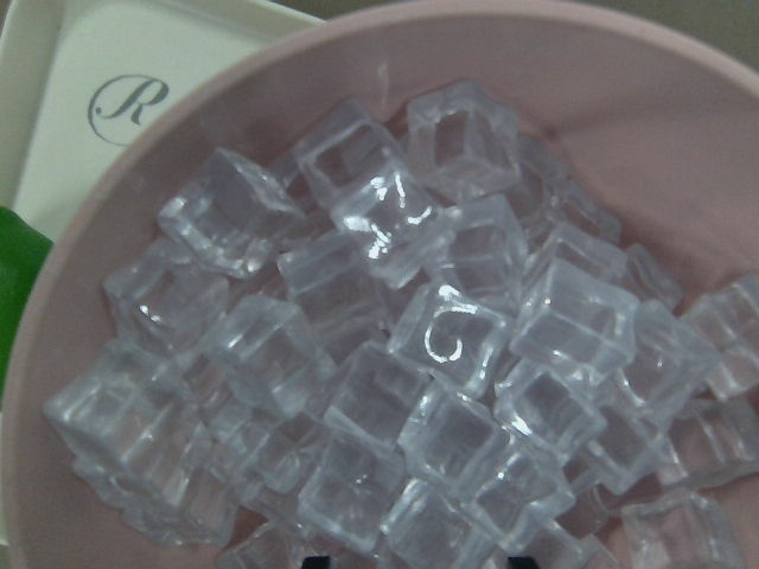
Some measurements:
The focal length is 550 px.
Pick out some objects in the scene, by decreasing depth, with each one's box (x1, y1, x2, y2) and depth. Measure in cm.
- white tray: [0, 0, 320, 239]; 19.9 cm
- green object: [0, 206, 52, 395]; 17.5 cm
- clear plastic ice cube: [623, 243, 683, 311]; 16.1 cm
- clear plastic ice cube: [623, 490, 746, 569]; 15.6 cm
- clear plastic ice cube: [657, 398, 759, 488]; 15.0 cm
- clear plastic ice cube: [298, 436, 406, 554]; 14.6 cm
- clear plastic ice cube: [382, 479, 493, 569]; 14.5 cm
- clear plastic ice cube: [203, 295, 334, 417]; 14.4 cm
- clear plastic ice cube: [683, 273, 759, 399]; 14.3 cm
- clear plastic ice cube: [324, 341, 429, 453]; 14.3 cm
- clear plastic ice cube: [612, 300, 719, 430]; 14.2 cm
- clear plastic ice cube: [425, 194, 527, 315]; 14.1 cm
- clear plastic ice cube: [398, 382, 510, 500]; 14.1 cm
- clear plastic ice cube: [493, 360, 606, 463]; 14.1 cm
- clear plastic ice cube: [388, 283, 514, 397]; 14.0 cm
- clear plastic ice cube: [407, 81, 519, 203]; 13.8 cm
- clear plastic ice cube: [510, 260, 638, 376]; 13.8 cm
- clear plastic ice cube: [103, 239, 229, 354]; 13.3 cm
- clear plastic ice cube: [158, 149, 305, 279]; 13.2 cm
- pink bowl: [2, 0, 759, 569]; 12.5 cm

